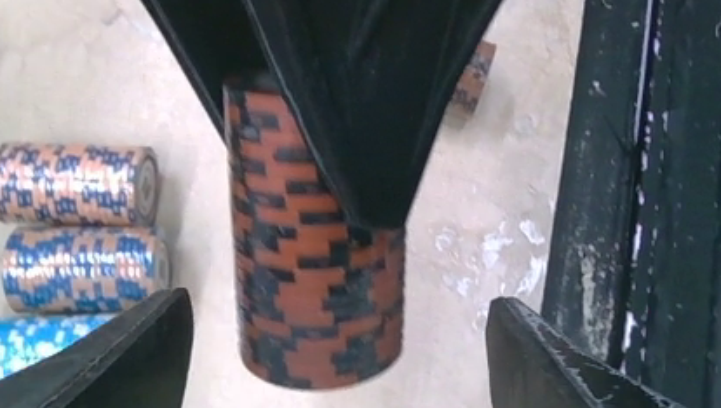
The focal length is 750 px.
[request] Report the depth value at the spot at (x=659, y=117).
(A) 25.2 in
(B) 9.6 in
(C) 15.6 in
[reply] C
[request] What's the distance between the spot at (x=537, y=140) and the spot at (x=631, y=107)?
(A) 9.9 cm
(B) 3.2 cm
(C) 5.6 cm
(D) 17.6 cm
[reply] C
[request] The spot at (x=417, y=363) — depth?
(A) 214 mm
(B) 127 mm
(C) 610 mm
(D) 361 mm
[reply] D
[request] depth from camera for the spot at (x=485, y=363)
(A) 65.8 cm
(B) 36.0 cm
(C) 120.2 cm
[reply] B
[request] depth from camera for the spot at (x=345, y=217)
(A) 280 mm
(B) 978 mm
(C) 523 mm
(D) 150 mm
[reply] D
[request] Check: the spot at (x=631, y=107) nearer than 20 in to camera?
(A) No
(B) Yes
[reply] B
